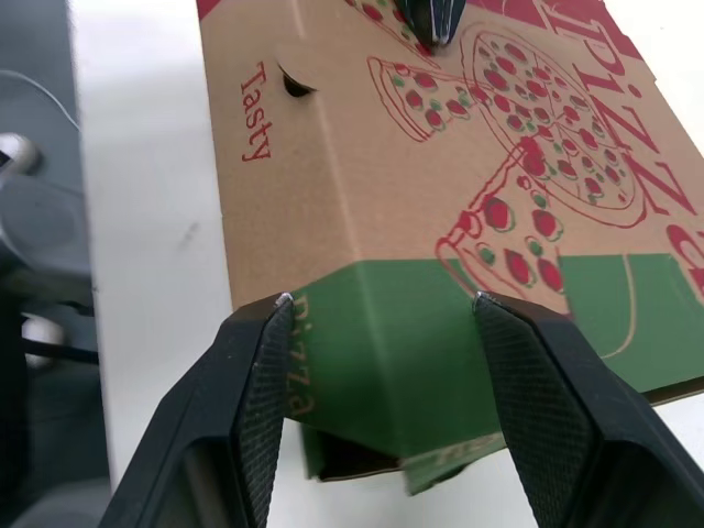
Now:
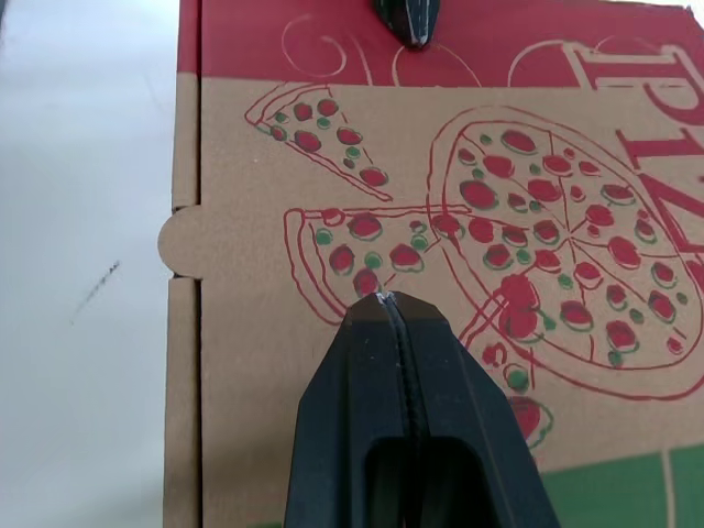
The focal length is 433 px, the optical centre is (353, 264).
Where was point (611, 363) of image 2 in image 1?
[590, 201]
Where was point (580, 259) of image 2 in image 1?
[564, 136]
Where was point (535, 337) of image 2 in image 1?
[545, 177]
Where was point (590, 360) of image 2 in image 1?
[578, 197]
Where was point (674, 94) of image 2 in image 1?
[601, 51]
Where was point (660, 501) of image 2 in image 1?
[626, 281]
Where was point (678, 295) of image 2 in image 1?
[620, 170]
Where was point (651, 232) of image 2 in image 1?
[601, 131]
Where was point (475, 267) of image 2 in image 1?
[502, 126]
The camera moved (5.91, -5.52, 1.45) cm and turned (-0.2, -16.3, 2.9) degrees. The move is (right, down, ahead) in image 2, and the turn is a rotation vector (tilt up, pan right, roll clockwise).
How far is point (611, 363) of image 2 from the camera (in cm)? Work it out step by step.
In image 1: (590, 201)
Lens distortion: small
Corrected for the turn = (590, 201) rotated by (0.2, 16.3, -2.9) degrees = (781, 166)
Shift in y = 166 - 363 = -197 px
Pixels from centre = 166 - 264 = -98 px
Depth = (focal length * move down - pixels from centre * move ahead) / shift = (433 * (-5.52) - (-98) * 1.45) / (-197) = (-2390.16 - (-142.1)) / (-197) = -2248.06 / (-197) = 11.4 cm
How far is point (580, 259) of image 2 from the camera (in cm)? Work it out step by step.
In image 1: (564, 136)
Lens distortion: small
Corrected for the turn = (564, 136) rotated by (0.2, 16.3, -2.9) degrees = (738, 91)
Shift in y = 91 - 259 = -168 px
Pixels from centre = 91 - 264 = -173 px
Depth = (focal length * move down - pixels from centre * move ahead) / shift = (433 * (-5.52) - (-173) * 1.45) / (-168) = (-2390.16 - (-250.85)) / (-168) = -2139.31 / (-168) = 12.7 cm
